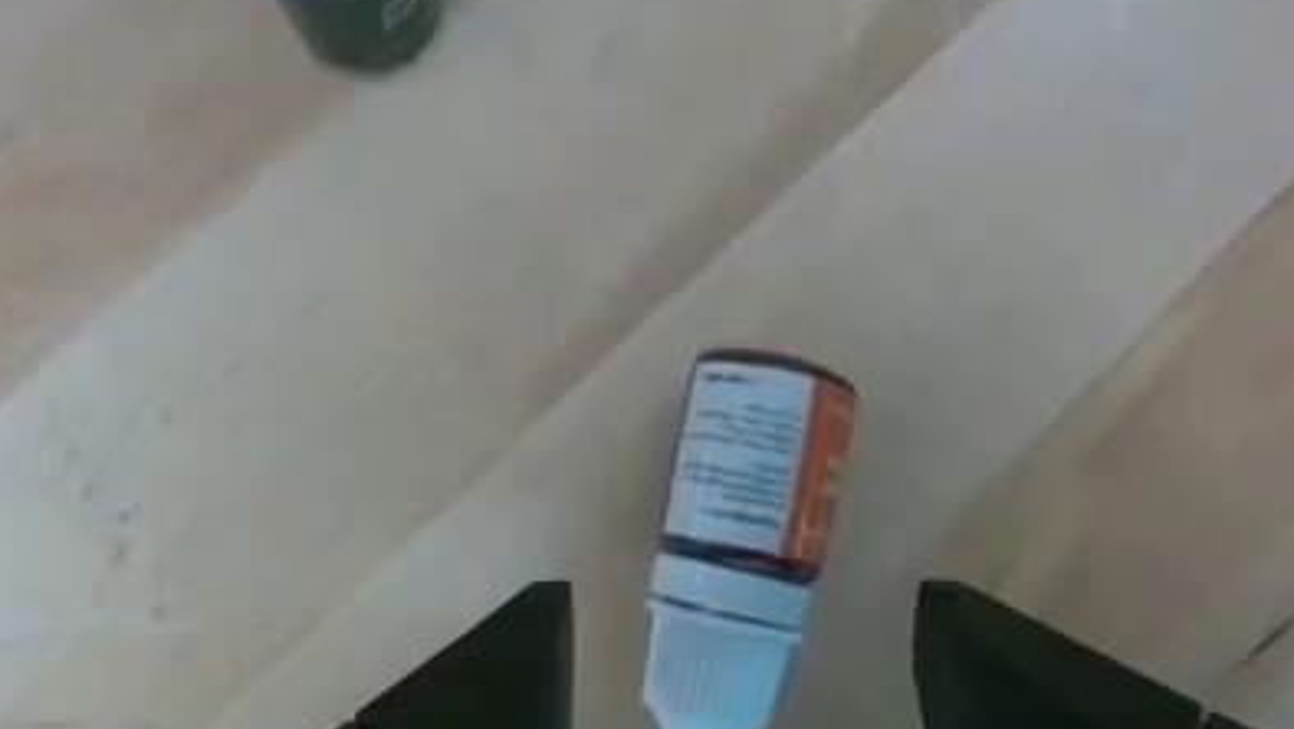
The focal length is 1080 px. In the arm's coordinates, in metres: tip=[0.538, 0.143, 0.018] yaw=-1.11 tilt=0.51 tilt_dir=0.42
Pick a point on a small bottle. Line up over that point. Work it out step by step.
Small bottle: pixel (770, 402)
Spot straight below the gripper: (758, 641)
Error right in the image: about 0.001 m
Error up in the image: about 0.026 m
Image right, in the arm's axes = (cos(yaw), sin(yaw)) = (cos(-1.11), sin(-1.11)) = (0.445, -0.896)
Image up, in the arm's axes = (-sin(yaw), cos(yaw)) = (0.896, 0.445)
Move = error right * image right + error up * image up = 0.001 * (0.445, -0.896) + 0.026 * (0.896, 0.445) = (0.024, 0.011) m
Goal = tip + move = (0.538, 0.143) + (0.024, 0.011) = (0.562, 0.154) m
Distance to move = sqrt(0.024^2 + 0.011^2) = 0.026 m
Lined up before moving (within 0.02 m)? 0.026 >= 0.02, so no
